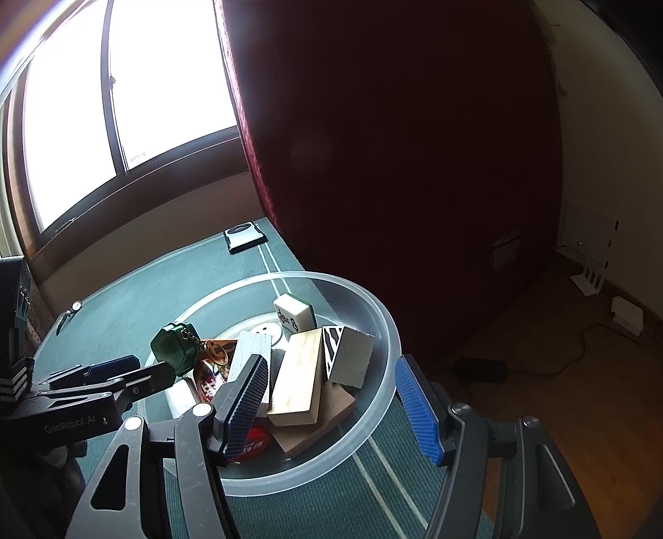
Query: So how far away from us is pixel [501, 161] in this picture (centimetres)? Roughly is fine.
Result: From where the picture was taken, pixel [501, 161] is about 73 centimetres away.
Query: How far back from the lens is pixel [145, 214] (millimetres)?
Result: Relative to the camera, pixel [145, 214] sits at a depth of 614 millimetres.
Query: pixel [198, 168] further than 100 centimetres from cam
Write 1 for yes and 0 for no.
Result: 0
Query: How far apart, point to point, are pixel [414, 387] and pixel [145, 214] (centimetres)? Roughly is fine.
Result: Pixel [414, 387] and pixel [145, 214] sit about 85 centimetres from each other.
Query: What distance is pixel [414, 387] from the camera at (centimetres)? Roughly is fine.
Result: The depth of pixel [414, 387] is 9 centimetres.
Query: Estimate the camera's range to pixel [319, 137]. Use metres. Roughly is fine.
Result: The distance from the camera to pixel [319, 137] is 0.49 metres.
